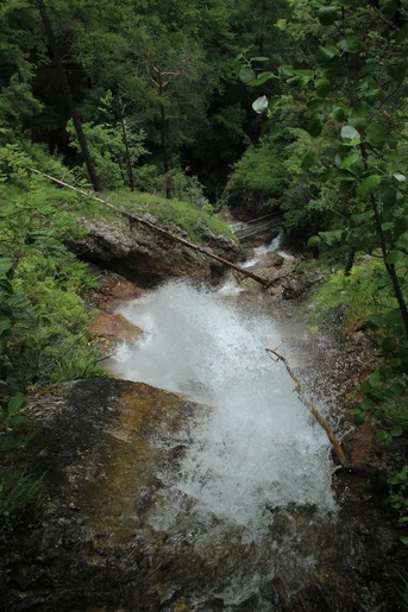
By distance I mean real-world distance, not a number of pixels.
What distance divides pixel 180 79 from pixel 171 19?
995cm

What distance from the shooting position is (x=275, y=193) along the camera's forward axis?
73.3 feet

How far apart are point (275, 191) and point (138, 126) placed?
7.87m

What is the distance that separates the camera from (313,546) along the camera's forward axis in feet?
11.6

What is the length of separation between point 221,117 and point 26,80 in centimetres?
1445

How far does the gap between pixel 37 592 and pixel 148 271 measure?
10.1 m

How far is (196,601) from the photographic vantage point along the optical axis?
3.13 metres

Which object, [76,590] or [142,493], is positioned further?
[142,493]

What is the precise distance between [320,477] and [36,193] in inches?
156

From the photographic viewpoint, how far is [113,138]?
1743 cm

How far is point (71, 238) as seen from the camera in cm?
1077

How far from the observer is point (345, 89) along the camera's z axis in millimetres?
2121

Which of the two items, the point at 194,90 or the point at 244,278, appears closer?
the point at 244,278

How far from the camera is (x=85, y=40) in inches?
478

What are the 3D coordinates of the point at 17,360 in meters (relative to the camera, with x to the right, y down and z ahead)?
(-2.36, 0.70, 5.05)

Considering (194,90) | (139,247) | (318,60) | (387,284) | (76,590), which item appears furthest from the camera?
(194,90)

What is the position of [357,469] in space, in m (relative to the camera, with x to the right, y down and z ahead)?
(1.56, 1.68, 3.97)

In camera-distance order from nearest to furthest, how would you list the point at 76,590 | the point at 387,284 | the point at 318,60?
the point at 318,60, the point at 387,284, the point at 76,590

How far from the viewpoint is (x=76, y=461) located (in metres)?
4.14

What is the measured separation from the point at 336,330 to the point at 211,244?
8.42 meters

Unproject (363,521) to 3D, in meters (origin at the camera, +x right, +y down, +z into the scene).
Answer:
(1.47, 1.98, 3.56)

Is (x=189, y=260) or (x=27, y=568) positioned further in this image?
(x=189, y=260)

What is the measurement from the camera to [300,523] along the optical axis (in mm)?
3802
